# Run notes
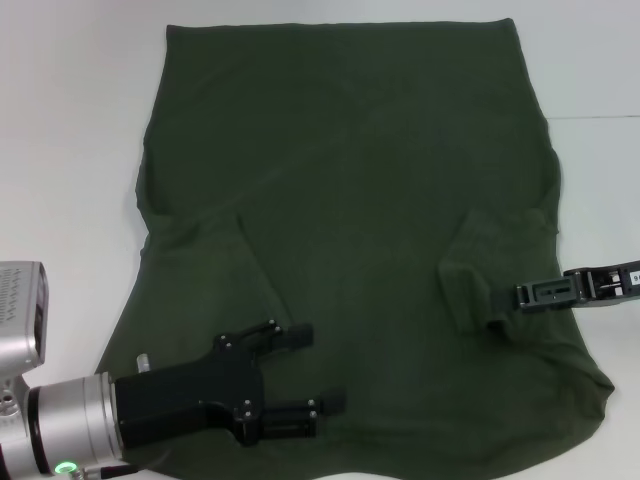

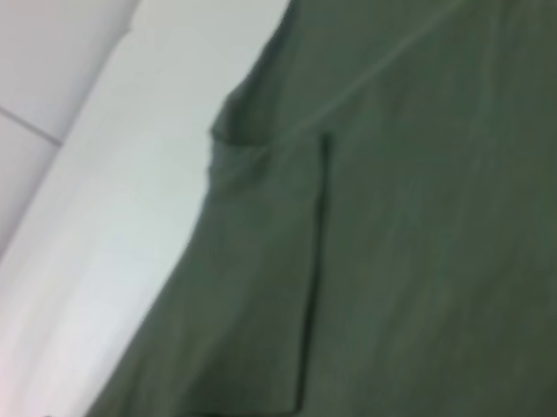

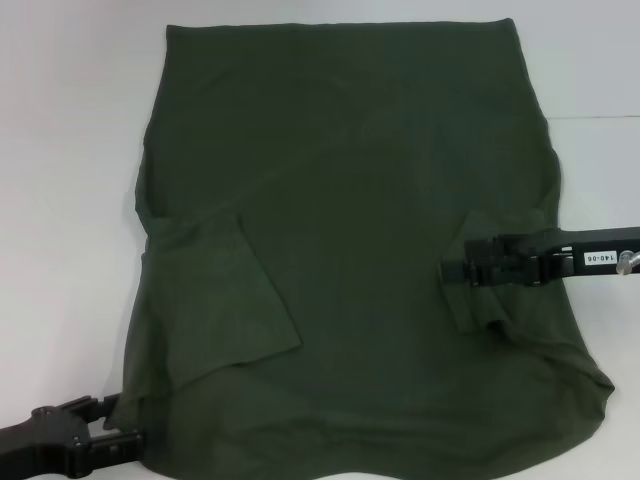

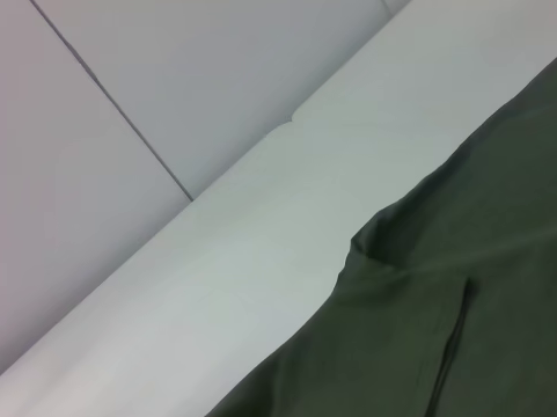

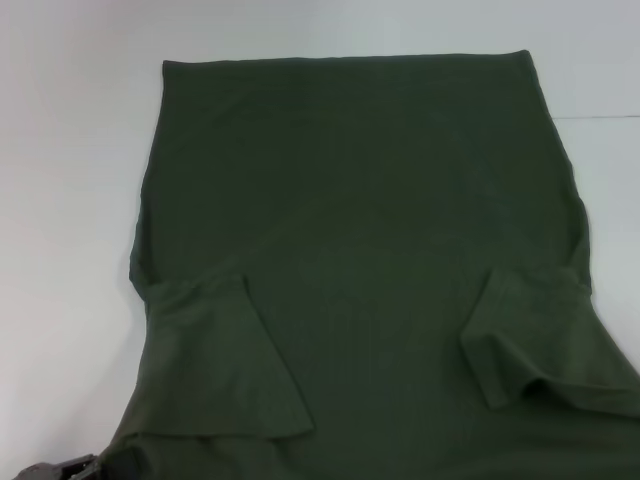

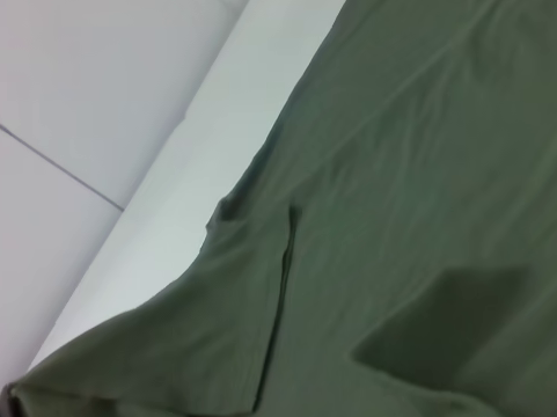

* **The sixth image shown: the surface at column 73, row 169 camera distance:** 1020 millimeters
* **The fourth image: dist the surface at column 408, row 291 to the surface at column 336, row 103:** 437 millimeters
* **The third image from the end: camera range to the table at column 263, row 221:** 721 millimeters
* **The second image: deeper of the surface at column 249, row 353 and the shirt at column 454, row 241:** The surface at column 249, row 353
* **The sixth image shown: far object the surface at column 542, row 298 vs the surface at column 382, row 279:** The surface at column 382, row 279
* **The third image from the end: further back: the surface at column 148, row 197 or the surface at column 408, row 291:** The surface at column 148, row 197
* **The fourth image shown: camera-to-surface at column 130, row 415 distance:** 578 millimeters
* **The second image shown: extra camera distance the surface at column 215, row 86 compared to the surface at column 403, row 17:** 172 millimeters
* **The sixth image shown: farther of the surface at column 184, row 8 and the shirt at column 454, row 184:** The surface at column 184, row 8
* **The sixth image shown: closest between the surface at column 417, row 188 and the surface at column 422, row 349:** The surface at column 422, row 349
